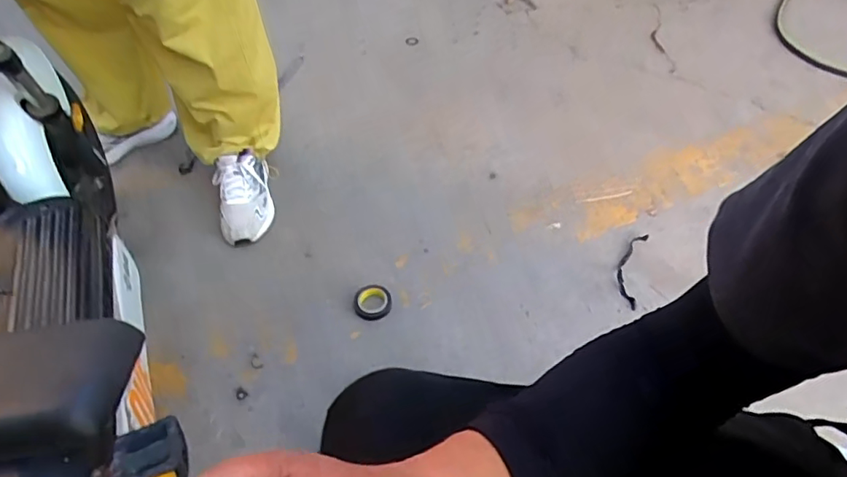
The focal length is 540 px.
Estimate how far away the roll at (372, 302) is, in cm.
101.3
